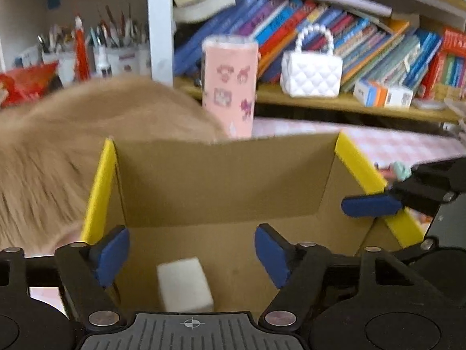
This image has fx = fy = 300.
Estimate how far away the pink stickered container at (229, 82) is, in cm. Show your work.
Actual span: about 8.1 cm
Opposite edges: (203, 87), (255, 87)
Span in pixels = 255 - 203 = 52 px
Distance = focal length * actual span / span in pixels = 300 * 8.1 / 52 = 46.7 cm
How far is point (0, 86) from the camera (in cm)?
50.7
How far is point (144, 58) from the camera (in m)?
0.703
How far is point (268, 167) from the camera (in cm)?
30.3
